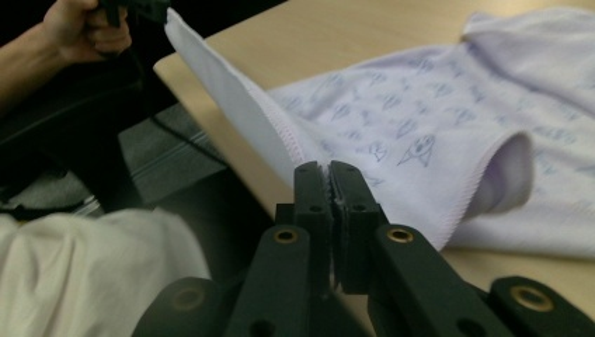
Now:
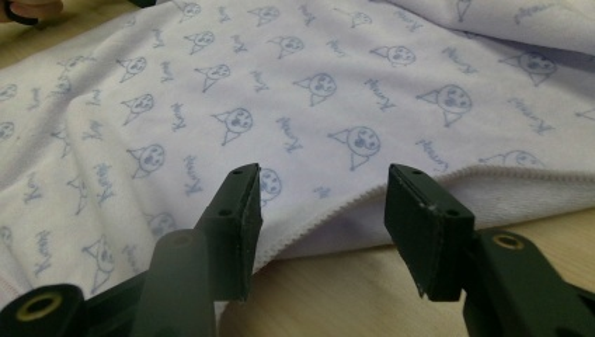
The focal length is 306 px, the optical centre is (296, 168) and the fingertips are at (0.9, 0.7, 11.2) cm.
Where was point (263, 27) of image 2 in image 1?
[440, 98]
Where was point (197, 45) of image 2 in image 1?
[387, 103]
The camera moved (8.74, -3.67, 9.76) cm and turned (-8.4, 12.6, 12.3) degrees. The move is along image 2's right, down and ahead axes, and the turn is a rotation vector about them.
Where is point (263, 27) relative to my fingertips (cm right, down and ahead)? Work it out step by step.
In image 1: (440, 98)
Lens distortion: small
Without the rotation = (440, 98) rotated by (8.4, -12.6, -12.3) degrees = (348, 34)
Shift in x = 348 - 263 = 85 px
Pixels from centre = 348 - 296 = 52 px
Depth = (focal length * move right - pixels from centre * move ahead) / shift = (306 * 8.74 - 52 * 9.76) / 85 = (2674.44 - 507.52) / 85 = 2166.92 / 85 = 25.5 cm
Right of the camera = (x - centre x) * depth / focal length = (263 - 296) * 25.5 / 306 = -2.8 cm
Down from the camera = (y - centre y) * depth / focal length = (27 - 168) * 25.5 / 306 = -11.8 cm
Offset = (right, down, depth) - fingertips = (-2.8, -11.8, 25.5) - (0.9, 0.7, 11.2) = (-3.7, -12.5, 14.3) cm
Between the fingers? no
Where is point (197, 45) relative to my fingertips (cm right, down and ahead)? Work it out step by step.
In image 1: (387, 103)
Lens distortion: small
Without the rotation = (387, 103) rotated by (8.4, -12.6, -12.3) degrees = (299, 46)
Shift in x = 299 - 197 = 102 px
Pixels from centre = 299 - 296 = 3 px
Depth = (focal length * move right - pixels from centre * move ahead) / shift = (306 * 8.74 - 3 * 9.76) / 102 = (2674.44 - 29.28) / 102 = 2645.16 / 102 = 25.9 cm
Right of the camera = (x - centre x) * depth / focal length = (197 - 296) * 25.9 / 306 = -8.4 cm
Down from the camera = (y - centre y) * depth / focal length = (45 - 168) * 25.9 / 306 = -10.4 cm
Offset = (right, down, depth) - fingertips = (-8.4, -10.4, 25.9) - (0.9, 0.7, 11.2) = (-9.3, -11.1, 14.7) cm
Between the fingers? no
